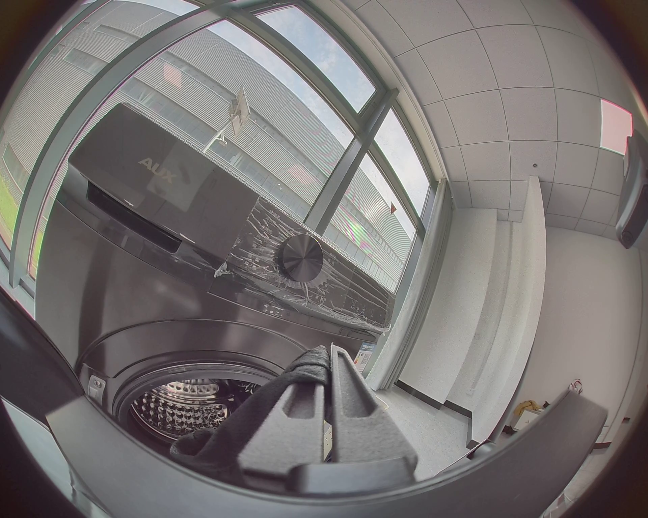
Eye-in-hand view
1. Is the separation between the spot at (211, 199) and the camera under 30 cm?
Yes
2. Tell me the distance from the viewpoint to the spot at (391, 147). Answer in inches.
I'd say 58.9 in.
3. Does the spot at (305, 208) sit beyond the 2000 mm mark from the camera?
No
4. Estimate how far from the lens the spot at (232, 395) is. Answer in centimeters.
Roughly 46.6 cm.
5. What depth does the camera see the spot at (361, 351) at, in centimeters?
Estimated at 34.6 cm.
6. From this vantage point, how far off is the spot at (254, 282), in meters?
Around 0.188 m.
